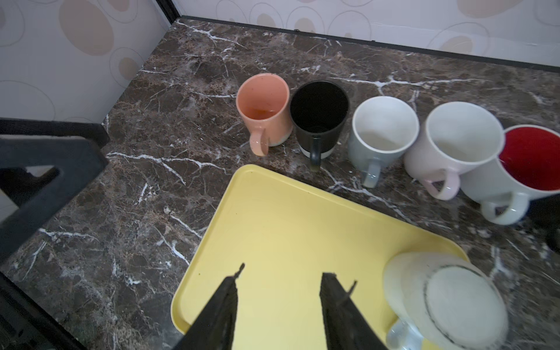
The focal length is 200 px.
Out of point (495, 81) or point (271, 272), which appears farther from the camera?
point (495, 81)

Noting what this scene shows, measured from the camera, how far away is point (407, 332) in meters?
0.218

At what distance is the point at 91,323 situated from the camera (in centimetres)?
33.3

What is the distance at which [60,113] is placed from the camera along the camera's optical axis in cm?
46.4

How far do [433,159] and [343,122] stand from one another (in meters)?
0.119

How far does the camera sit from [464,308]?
187 millimetres

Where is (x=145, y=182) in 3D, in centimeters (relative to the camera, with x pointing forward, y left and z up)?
(41.0, 28.2, -1.9)

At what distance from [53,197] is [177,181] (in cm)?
32.7

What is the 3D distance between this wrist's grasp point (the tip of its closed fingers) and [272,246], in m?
0.238

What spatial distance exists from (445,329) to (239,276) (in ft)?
0.848

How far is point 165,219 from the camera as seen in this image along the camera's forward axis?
37.4 centimetres

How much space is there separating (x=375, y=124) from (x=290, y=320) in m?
0.300

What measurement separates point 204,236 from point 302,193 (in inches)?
7.23

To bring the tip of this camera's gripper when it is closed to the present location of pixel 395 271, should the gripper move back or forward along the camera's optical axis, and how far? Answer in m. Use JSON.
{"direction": "forward", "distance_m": 0.155}

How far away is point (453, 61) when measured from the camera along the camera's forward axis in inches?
15.32

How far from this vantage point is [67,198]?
0.301 ft

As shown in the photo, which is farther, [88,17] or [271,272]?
[88,17]

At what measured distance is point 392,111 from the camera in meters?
0.275

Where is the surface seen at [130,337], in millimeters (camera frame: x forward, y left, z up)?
(315, 242, -248)

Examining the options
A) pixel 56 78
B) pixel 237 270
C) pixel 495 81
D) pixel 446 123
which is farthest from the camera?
pixel 56 78

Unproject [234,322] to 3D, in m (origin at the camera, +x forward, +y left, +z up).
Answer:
(0.091, 0.021, -0.065)

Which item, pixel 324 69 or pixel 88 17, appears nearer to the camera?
pixel 324 69

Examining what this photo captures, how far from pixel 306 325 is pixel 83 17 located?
0.757m

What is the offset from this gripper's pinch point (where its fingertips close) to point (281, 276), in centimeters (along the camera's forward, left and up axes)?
(21.3, -0.4, -10.1)

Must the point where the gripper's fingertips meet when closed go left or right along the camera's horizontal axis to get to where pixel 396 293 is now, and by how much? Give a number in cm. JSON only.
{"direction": "right", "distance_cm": 14.1}

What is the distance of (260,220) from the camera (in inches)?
13.42

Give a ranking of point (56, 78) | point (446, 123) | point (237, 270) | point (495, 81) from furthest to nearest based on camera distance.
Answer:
point (56, 78), point (495, 81), point (237, 270), point (446, 123)
